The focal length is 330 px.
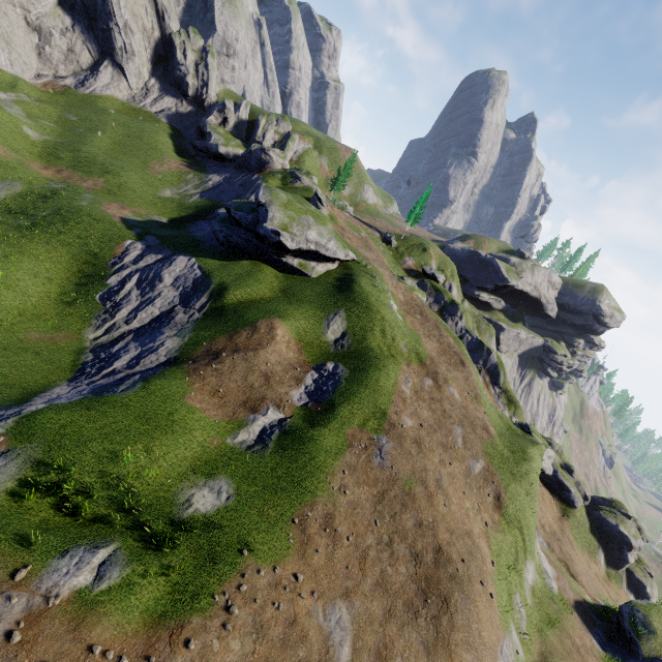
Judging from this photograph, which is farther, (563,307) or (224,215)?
(563,307)

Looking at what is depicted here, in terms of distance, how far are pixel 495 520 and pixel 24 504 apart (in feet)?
84.6

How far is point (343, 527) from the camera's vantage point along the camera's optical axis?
667 inches

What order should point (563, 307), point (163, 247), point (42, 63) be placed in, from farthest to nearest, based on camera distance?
point (563, 307), point (42, 63), point (163, 247)

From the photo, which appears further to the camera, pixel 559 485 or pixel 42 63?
pixel 42 63

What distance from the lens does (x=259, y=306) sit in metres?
30.5

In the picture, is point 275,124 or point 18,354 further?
point 275,124

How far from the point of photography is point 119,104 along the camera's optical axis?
57562 millimetres

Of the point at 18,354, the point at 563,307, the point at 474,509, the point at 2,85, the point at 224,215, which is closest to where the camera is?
the point at 474,509

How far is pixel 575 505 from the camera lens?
37031 mm

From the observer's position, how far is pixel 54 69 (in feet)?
182

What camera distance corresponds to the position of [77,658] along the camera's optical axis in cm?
977

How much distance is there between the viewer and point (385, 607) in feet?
48.8

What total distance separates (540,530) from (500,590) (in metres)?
19.8

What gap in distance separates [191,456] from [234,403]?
16.6ft

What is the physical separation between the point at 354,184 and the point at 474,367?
167 feet

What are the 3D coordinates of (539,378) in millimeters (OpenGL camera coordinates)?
(49116, -11091, -78000)

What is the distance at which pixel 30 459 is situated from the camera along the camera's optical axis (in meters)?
15.0

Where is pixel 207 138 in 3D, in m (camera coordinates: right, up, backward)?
(-21.30, 33.24, -57.03)

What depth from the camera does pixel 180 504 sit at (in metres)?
15.7

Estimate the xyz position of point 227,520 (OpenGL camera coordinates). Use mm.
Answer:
(-4853, -8861, -15453)

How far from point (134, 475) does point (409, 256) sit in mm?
52343

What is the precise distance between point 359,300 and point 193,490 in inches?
869
